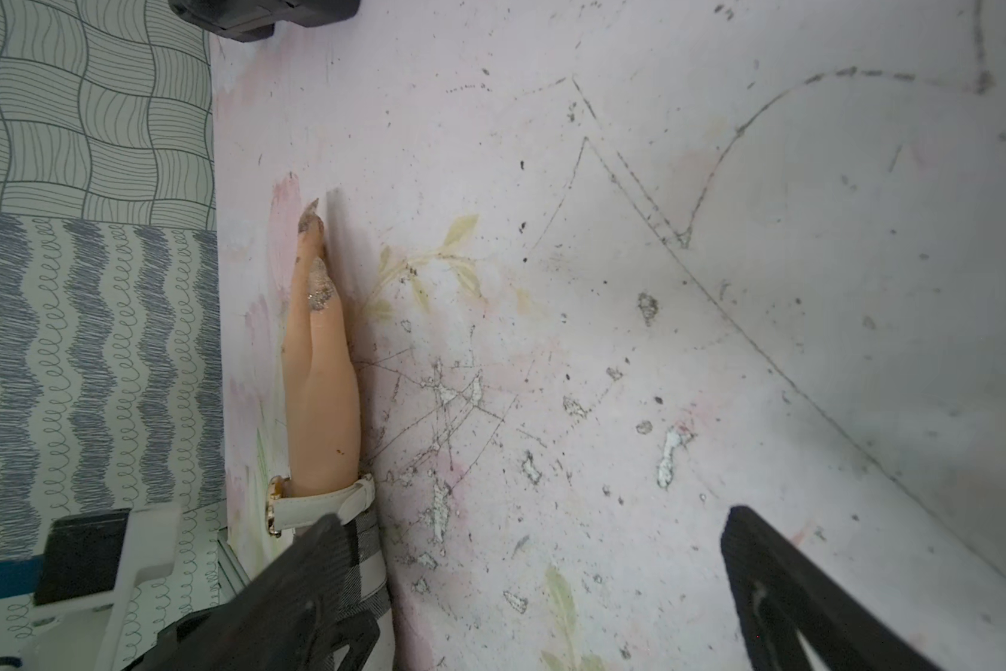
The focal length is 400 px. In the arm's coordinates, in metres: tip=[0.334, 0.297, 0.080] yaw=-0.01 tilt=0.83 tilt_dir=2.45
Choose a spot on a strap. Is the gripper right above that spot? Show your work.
Strap: at (298, 512)
Going straight down, the gripper lands at: (651, 458)
Gap right in the picture ≈ -0.189 m
Gap up in the picture ≈ -0.058 m
Picture right, in the arm's axes = (cos(yaw), sin(yaw)) = (cos(-0.01), sin(-0.01)) = (1.000, -0.010)
Picture up, in the arm's axes = (-sin(yaw), cos(yaw)) = (0.010, 1.000)
Move = gap right · picture right + gap up · picture up = -0.189 · (1.000, -0.010) + (-0.058) · (0.010, 1.000) = (-0.190, -0.056) m
New position = tip + move = (0.334, 0.297) + (-0.190, -0.056) = (0.144, 0.241) m
Length of the move = √((-0.190)² + (-0.056)²) = 0.198 m
Lined up (within 0.02 m)? 0.198 ≥ 0.02, so no
